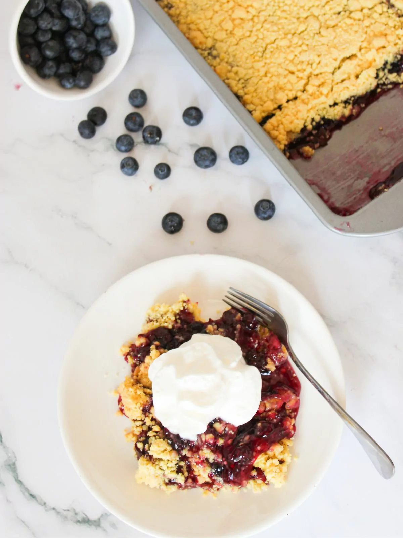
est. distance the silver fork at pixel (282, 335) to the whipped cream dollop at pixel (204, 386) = 7.6 centimetres
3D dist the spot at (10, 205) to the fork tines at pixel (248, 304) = 20.7 centimetres
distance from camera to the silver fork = 56.3 centimetres
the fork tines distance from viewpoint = 56.6 centimetres
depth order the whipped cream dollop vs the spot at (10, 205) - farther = the spot at (10, 205)
